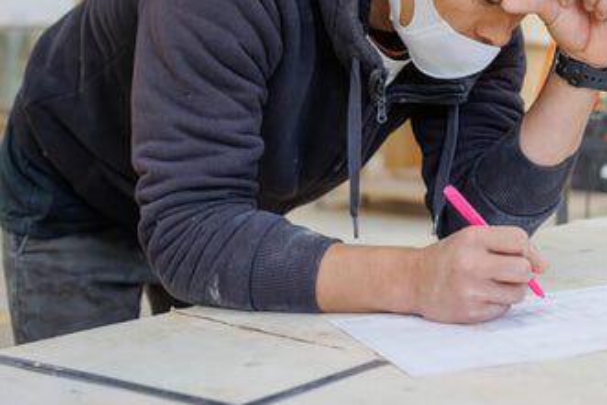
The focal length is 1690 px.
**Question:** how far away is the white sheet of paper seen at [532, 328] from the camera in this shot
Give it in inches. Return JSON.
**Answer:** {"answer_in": 60.5}

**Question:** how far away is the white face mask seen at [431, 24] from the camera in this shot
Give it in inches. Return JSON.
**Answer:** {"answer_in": 69.3}

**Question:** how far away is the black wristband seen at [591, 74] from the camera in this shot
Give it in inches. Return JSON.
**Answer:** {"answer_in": 72.1}

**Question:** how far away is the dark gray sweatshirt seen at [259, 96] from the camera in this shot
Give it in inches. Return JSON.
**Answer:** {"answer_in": 65.4}

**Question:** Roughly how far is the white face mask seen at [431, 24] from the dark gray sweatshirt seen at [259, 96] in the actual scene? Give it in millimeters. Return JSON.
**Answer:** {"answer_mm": 207}

